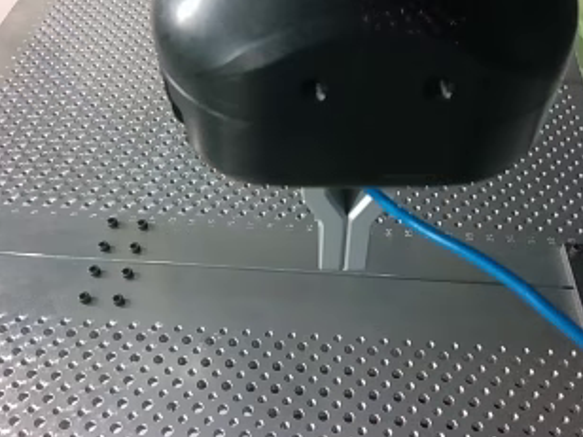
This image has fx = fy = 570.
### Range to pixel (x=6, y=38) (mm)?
I'd estimate 800 millimetres.

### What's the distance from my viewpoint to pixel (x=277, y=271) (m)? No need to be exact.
Estimated at 0.54 metres.

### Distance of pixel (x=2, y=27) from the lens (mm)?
It's 819 millimetres away.

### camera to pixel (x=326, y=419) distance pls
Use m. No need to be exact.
Roughly 0.45 metres from the viewpoint.

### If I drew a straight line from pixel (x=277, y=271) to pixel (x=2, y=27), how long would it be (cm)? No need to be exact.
Around 57 centimetres.

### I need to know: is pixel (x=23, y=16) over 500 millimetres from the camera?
Yes

